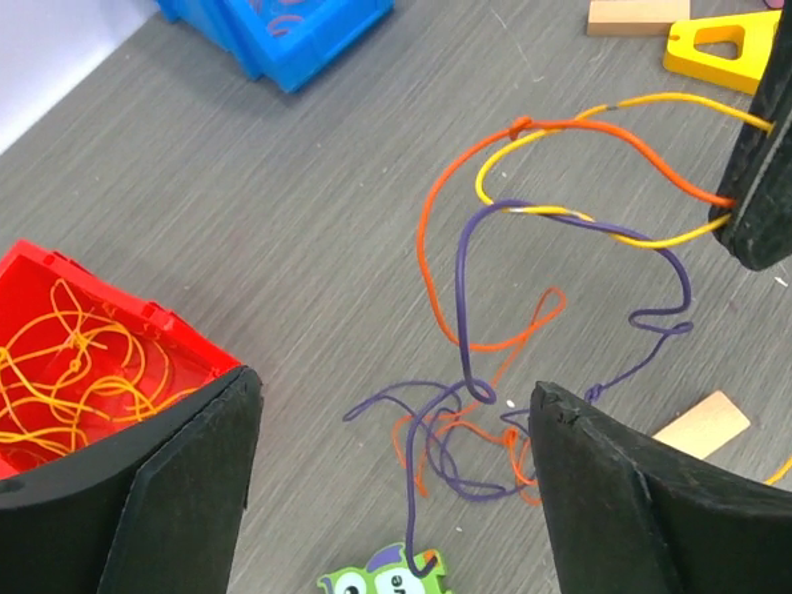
Q: Would a move to the left bring the gripper in line with the wooden block at (714, 420)?
A. Yes
B. No
A: B
Q: In the approach direction, what's the distance between the fingertips and the red plastic bin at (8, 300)?
A. 7.8 cm
B. 17.0 cm
A: B
Q: Is the red plastic bin sitting left or right of the fingertips?
A. left
B. right
A: A
Q: How far should the end effector advance along its axis to be level with the wooden block at (714, 420)?
A. 16.2 cm
B. 3.9 cm
C. 8.0 cm
A: C
